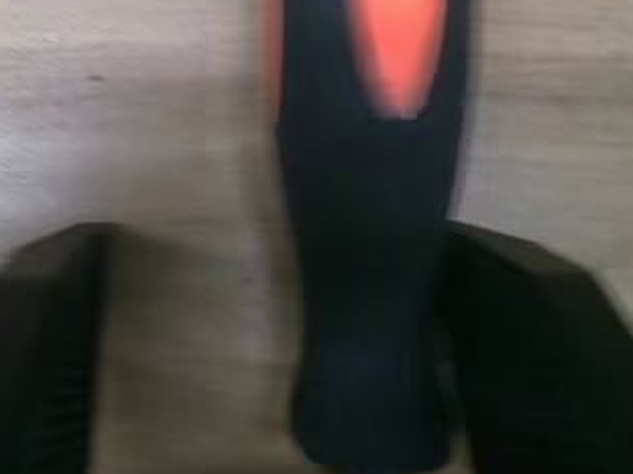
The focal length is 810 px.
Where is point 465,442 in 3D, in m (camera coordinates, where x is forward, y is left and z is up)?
(0.106, -0.018, -0.026)

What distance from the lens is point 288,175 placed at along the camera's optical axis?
0.321ft

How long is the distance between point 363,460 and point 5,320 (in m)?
0.045

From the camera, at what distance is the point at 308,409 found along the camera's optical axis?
0.101 meters

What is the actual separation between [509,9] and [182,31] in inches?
1.70

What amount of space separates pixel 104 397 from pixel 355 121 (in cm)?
4.8

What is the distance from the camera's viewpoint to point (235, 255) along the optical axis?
0.338ft

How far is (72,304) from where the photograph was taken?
0.086 meters

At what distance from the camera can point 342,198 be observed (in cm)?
9.5

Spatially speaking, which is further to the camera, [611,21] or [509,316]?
[611,21]

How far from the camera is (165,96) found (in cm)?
10.1

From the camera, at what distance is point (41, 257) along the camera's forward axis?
3.59 inches

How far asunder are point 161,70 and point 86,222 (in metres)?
0.022

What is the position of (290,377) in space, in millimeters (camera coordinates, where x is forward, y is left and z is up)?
(105, 4, -18)

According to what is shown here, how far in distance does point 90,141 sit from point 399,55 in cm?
4.0

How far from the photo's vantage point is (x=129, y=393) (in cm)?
10.3

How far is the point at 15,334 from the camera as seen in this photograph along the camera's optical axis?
77 mm

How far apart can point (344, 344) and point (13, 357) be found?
0.040 m

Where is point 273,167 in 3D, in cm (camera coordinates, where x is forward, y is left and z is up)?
(10.2, 0.6, 0.9)
